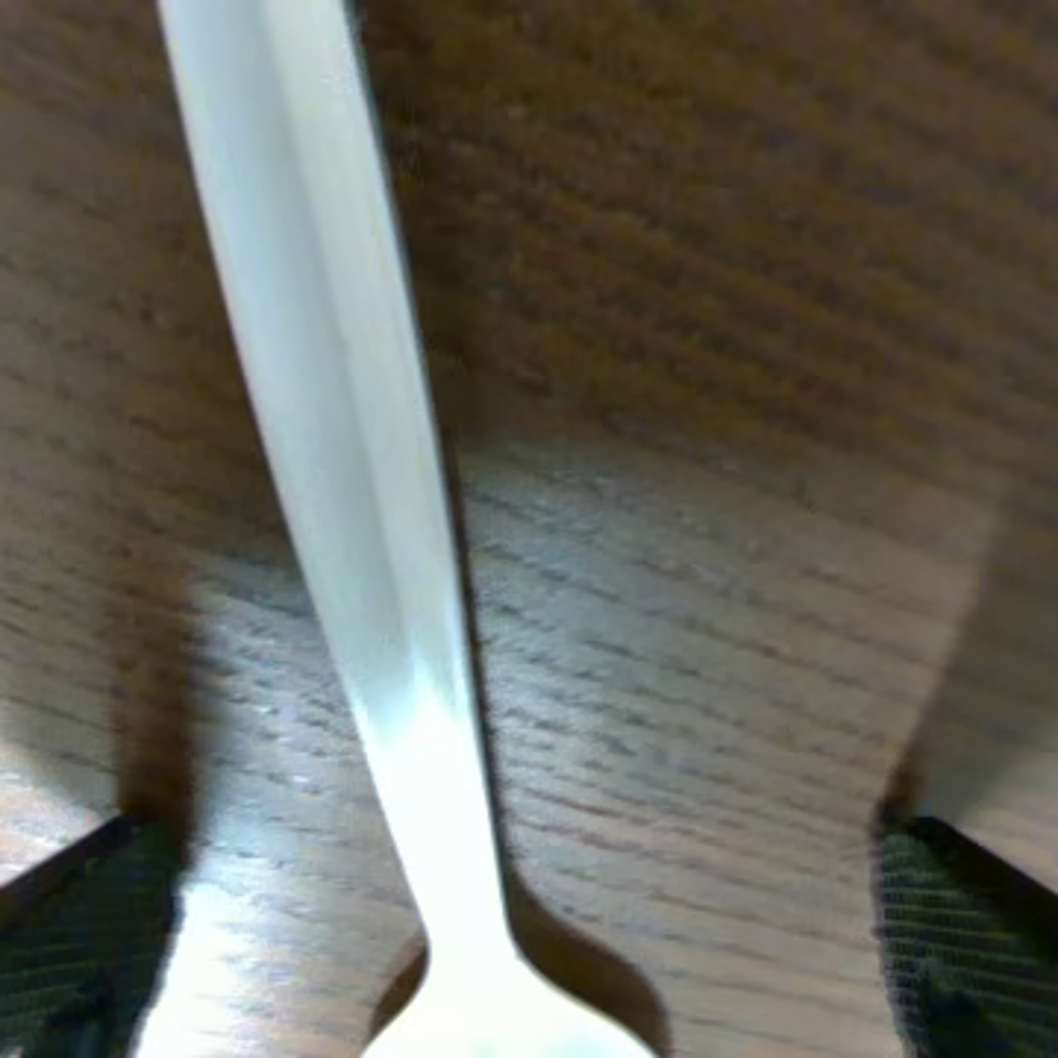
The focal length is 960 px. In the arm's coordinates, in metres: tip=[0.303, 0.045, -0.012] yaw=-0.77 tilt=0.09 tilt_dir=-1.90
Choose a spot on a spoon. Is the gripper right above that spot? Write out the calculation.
Spoon: pixel (263, 57)
Going straight down, the gripper lands at: (509, 866)
Gap right in the picture ≈ -0.014 m
Gap up in the picture ≈ 0.072 m
Picture right, in the arm's axes = (cos(yaw), sin(yaw)) = (cos(-0.77), sin(-0.77)) = (0.718, -0.696)
Picture up, in the arm's axes = (-sin(yaw), cos(yaw)) = (0.696, 0.718)
Move = gap right * picture right + gap up * picture up = -0.014 * (0.718, -0.696) + 0.072 * (0.696, 0.718) = (0.040, 0.061) m
New position = tip + move = (0.303, 0.045) + (0.040, 0.061) = (0.343, 0.106) m
Length of the move = sqrt(0.040^2 + 0.061^2) = 0.073 m
Lined up (within 0.02 m)? 0.073 >= 0.02, so no
